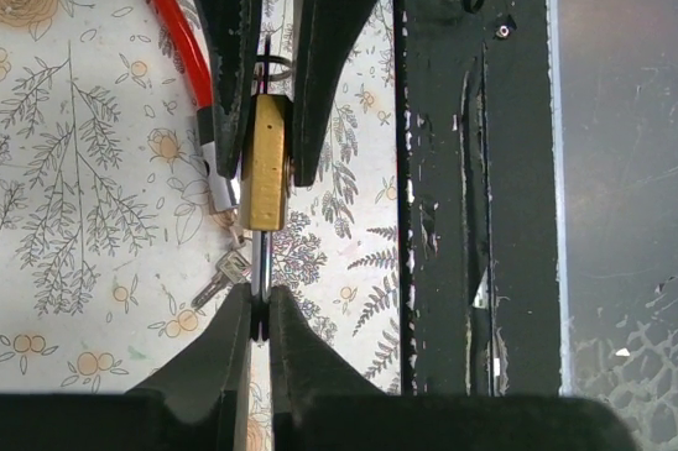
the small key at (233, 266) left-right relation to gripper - left
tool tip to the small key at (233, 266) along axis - 10.7cm
